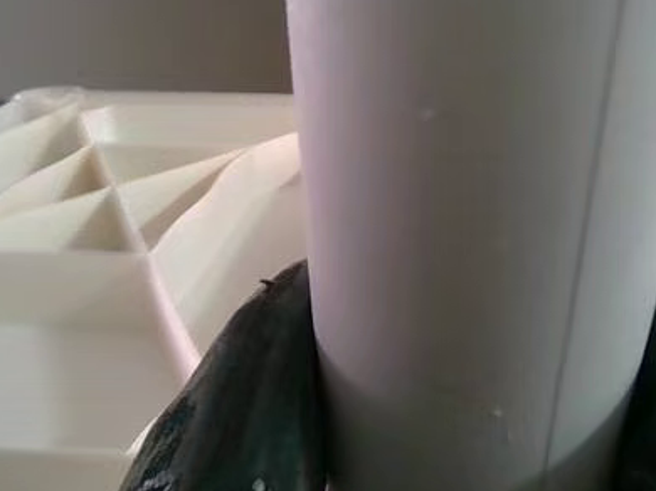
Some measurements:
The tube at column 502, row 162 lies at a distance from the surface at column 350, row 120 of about 13 millimetres.
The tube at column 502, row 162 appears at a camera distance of 53 millimetres.
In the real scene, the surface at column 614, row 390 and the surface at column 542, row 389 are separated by 9 millimetres, point to point.
